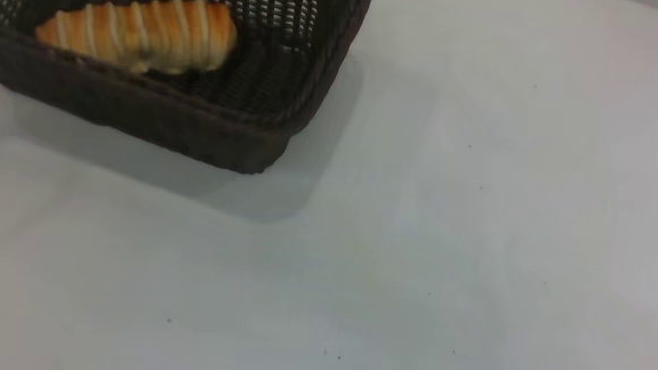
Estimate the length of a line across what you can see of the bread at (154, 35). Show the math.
True span ~ 15.1 cm
Edges: (35, 35), (235, 35)
Span in the image = 235 - 35 = 200 px
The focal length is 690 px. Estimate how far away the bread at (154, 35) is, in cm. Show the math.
Depth = focal length * true span / span in the image = 690 * 15.1 / 200 = 52.1 cm
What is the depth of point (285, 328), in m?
0.48
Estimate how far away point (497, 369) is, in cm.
47.2
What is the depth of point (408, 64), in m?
0.61
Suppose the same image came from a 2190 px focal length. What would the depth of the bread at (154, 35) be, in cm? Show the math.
Depth = focal length * true span / span in the image = 2190 * 15.1 / 200 = 165.3 cm
